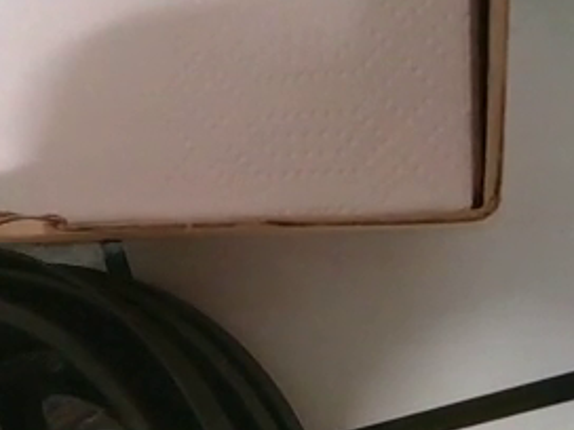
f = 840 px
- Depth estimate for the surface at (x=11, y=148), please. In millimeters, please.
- About 114 mm from the camera.
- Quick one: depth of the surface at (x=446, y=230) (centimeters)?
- I'd say 12.8 cm.
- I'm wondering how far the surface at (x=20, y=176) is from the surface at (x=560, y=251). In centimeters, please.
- Estimated: 7.8 cm.
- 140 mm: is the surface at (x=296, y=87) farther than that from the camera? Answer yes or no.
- no
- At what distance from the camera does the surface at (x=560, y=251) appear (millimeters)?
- Close to 124 mm.
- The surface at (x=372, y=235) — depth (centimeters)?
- 13.1 cm, roughly.
